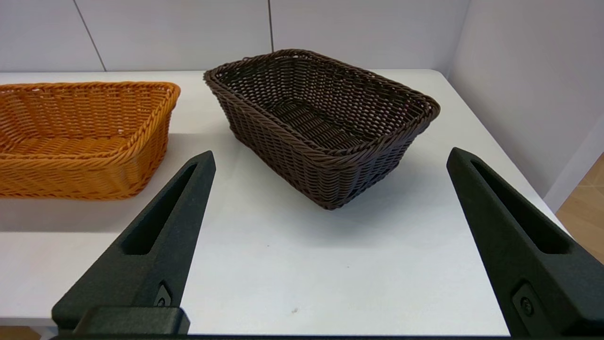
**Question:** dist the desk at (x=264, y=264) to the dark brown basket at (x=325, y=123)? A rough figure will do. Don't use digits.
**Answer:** twenty-six centimetres

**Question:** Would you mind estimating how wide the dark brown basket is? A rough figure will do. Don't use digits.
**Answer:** nineteen centimetres

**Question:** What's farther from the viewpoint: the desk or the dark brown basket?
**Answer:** the dark brown basket

